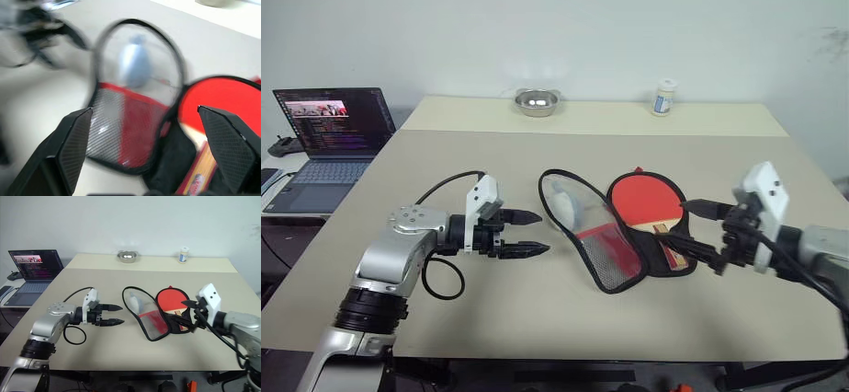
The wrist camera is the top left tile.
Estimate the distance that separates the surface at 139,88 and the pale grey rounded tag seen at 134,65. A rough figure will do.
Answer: 55mm
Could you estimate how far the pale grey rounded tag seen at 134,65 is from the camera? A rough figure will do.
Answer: 288mm
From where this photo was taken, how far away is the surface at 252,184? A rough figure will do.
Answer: 61mm
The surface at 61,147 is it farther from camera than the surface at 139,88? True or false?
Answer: false
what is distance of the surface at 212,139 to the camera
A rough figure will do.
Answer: 88mm
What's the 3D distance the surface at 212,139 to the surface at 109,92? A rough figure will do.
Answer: 202mm
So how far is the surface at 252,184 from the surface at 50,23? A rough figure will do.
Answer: 330mm
